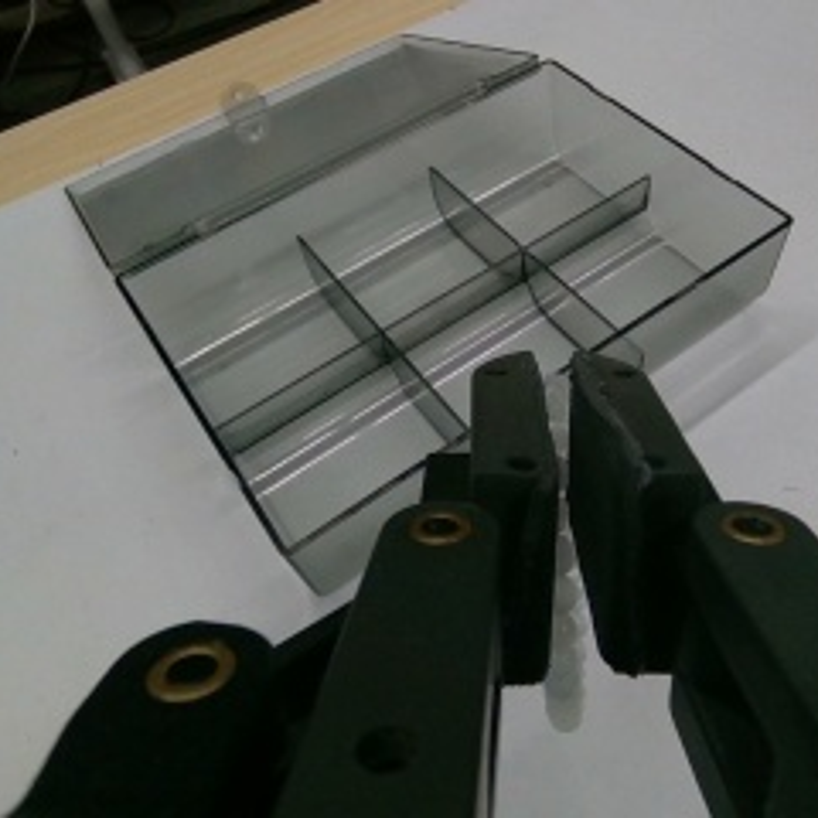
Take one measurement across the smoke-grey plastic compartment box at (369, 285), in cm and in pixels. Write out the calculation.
Physical size ≈ 18.9 cm
Endpoints: (189, 395), (641, 121)
Apparent size = √((641 - 189)² + (395 - 121)²) = 529 px
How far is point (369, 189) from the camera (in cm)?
28.4
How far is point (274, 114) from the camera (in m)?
0.36
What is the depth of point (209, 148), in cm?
34.3
